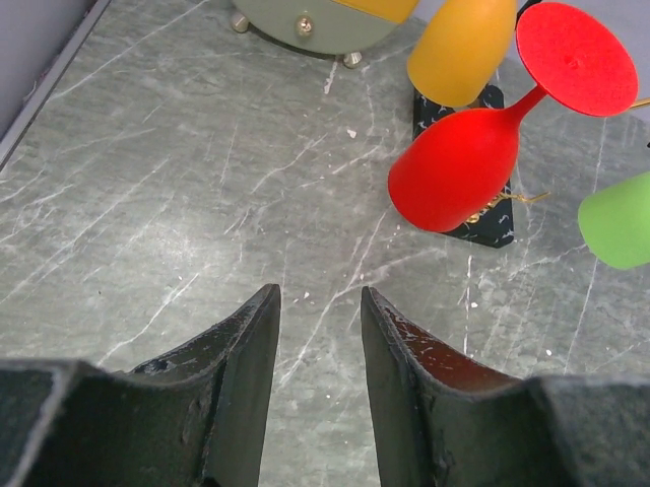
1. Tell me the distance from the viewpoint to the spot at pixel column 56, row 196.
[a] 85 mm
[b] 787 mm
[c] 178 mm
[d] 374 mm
[d]
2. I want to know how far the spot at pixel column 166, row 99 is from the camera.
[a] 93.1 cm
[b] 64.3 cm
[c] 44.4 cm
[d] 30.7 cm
[c]
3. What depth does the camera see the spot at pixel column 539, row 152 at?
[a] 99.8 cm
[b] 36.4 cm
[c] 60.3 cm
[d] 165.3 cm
[c]
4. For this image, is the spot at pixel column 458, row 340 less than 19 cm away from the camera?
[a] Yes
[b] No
[b]
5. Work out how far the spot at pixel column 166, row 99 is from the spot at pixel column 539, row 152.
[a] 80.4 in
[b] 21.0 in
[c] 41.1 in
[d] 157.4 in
[b]
